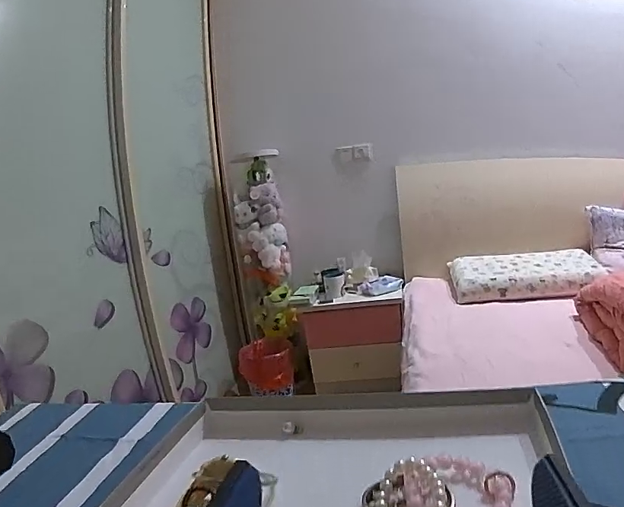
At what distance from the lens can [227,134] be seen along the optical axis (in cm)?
242.5

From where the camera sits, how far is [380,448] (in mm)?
377

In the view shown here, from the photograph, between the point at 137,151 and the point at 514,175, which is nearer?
the point at 137,151

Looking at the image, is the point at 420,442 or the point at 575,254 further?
the point at 575,254

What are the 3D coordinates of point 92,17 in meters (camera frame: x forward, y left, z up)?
(1.423, 0.822, 0.881)

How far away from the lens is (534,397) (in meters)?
0.364

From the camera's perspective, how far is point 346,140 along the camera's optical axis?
2306mm

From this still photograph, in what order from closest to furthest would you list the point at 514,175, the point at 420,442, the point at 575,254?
the point at 420,442, the point at 575,254, the point at 514,175

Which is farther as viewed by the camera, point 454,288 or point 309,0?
point 309,0

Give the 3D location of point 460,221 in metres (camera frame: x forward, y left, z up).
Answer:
(2.162, -0.694, 0.166)

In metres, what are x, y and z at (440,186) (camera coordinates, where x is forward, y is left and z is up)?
(2.174, -0.600, 0.329)

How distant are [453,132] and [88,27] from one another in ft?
5.541

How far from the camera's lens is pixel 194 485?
314 millimetres

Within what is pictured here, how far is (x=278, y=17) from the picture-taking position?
229.5cm

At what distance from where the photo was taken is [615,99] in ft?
6.456

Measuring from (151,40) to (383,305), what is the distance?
1.554 meters

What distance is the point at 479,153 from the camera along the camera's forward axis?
2169 mm

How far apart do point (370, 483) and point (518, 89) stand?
7.347 ft

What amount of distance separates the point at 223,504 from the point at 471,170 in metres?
2.234

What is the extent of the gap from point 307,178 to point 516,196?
102.3 cm

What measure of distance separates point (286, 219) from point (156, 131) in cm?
84.6

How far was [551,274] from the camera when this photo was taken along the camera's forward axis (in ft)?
5.639

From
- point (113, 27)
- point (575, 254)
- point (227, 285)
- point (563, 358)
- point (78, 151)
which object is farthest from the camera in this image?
point (227, 285)
